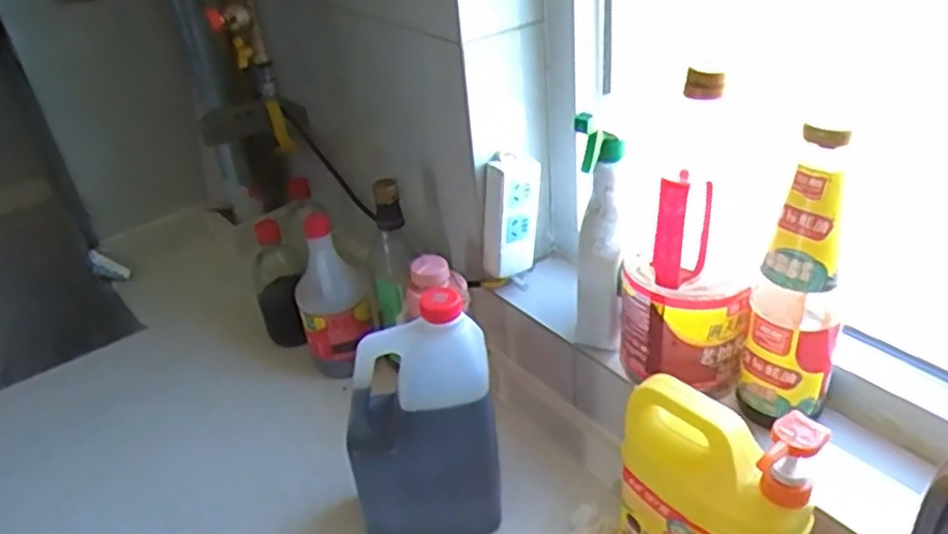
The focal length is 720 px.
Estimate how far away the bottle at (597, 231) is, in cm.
65.9
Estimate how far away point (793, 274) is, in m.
0.529
